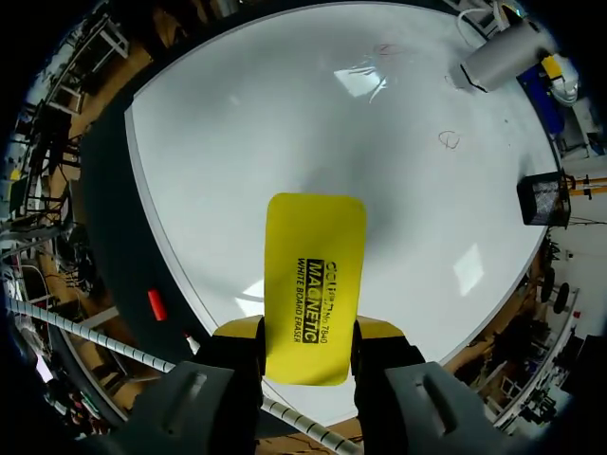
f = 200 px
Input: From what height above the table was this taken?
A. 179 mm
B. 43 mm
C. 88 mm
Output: A
